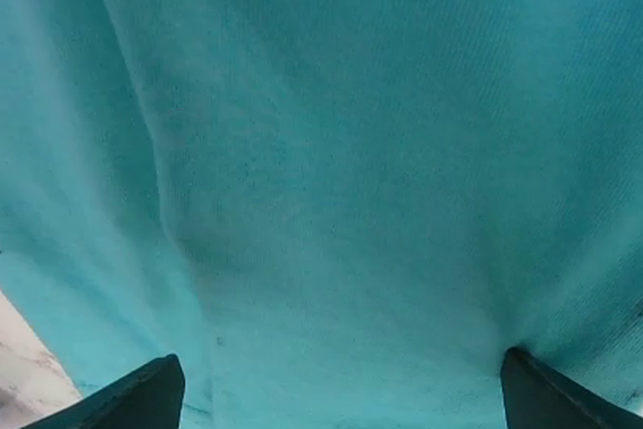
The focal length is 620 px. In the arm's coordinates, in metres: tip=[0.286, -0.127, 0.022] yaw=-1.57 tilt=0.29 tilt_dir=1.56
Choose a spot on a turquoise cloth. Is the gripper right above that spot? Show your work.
Turquoise cloth: pixel (328, 154)
Going straight down, the gripper lands at: (346, 349)
Error right in the picture ≈ -0.004 m
Error up in the picture ≈ 0.056 m
Picture right, in the arm's axes = (cos(yaw), sin(yaw)) = (cos(-1.57), sin(-1.57)) = (0.001, -1.000)
Picture up, in the arm's axes = (-sin(yaw), cos(yaw)) = (1.000, 0.001)
Move = error right × picture right + error up × picture up = -0.004 × (0.001, -1.000) + 0.056 × (1.000, 0.001) = (0.056, 0.004) m
Target = tip + move = (0.286, -0.127) + (0.056, 0.004) = (0.342, -0.123) m
Distance to move = √(0.056² + 0.004²) = 0.056 m
Lined up (within 0.02 m)? 0.056 ≥ 0.02, so no
